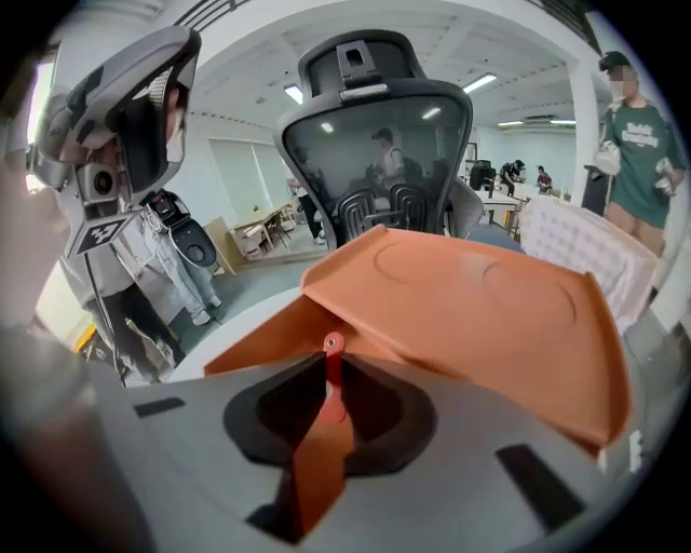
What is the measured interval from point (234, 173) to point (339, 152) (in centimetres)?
375.6

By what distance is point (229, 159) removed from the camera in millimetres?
2551

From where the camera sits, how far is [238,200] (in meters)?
2.934

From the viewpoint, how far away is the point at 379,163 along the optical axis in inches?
15.30

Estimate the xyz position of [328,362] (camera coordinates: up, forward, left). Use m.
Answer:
(-0.058, 0.102, 0.008)

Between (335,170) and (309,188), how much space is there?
10.4cm

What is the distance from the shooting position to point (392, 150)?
1.148 ft

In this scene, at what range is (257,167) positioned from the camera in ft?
11.560

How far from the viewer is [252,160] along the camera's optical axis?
3271 mm

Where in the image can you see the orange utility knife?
(323, 432)

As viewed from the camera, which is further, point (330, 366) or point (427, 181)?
point (427, 181)

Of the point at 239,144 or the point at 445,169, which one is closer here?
the point at 445,169

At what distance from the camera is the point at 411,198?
45.1 centimetres

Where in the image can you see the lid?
[487,314]

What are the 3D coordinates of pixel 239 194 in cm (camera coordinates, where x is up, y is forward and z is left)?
(173.9, 294.8, 217.3)

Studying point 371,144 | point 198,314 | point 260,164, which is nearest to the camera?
point 371,144

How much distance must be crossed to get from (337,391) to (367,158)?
1.621 feet

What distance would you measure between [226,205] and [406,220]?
340.8cm

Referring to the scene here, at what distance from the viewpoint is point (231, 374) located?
6.6 centimetres
